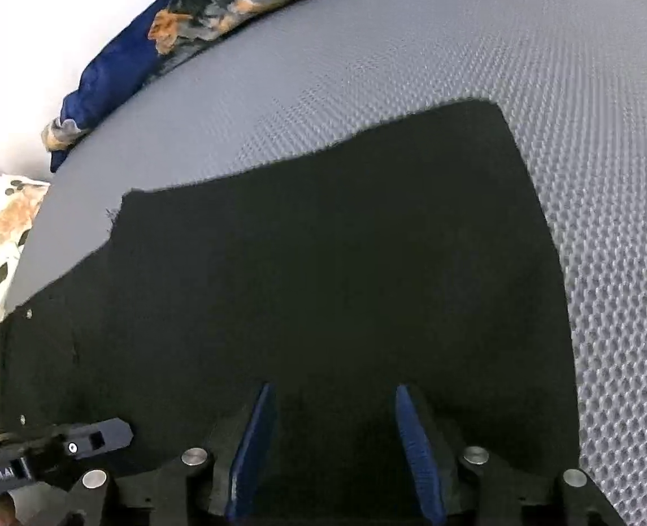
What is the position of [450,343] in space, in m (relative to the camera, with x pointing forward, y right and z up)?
(0.115, 0.045, -0.028)

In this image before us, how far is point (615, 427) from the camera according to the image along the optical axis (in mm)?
86

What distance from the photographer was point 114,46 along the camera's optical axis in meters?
0.401

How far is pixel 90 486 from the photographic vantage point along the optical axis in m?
0.052

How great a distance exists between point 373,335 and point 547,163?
12.0 cm

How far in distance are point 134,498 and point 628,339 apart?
16.9cm

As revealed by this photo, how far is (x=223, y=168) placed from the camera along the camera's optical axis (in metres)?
0.240

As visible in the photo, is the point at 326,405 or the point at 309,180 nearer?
the point at 326,405

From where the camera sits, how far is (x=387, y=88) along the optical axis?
208 millimetres

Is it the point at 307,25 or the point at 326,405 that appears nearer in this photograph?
the point at 326,405

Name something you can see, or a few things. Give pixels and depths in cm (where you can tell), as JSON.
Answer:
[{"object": "grey mesh mattress", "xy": [645, 199]}, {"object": "dark blue patterned blanket", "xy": [220, 12], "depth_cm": 36.4}]

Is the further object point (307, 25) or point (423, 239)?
point (307, 25)

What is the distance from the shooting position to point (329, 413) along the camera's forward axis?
0.385ft

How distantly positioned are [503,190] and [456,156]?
30mm

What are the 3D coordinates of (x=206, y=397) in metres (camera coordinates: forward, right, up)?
(0.142, -0.053, -0.059)

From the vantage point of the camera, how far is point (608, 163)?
4.99 inches

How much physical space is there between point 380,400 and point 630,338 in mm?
105

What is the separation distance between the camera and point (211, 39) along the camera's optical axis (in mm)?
400
